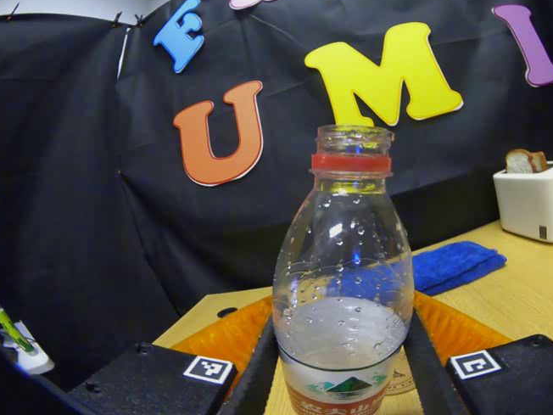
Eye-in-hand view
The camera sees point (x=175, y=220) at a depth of 76.5 cm.
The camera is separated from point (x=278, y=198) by 65.0 cm.
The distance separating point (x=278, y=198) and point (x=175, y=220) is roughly 33.5 cm.
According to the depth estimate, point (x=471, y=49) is 43.0 cm from the camera.
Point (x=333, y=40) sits 54.9 cm from the camera.
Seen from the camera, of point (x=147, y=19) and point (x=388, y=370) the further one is point (x=147, y=19).
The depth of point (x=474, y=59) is 43.3 cm.
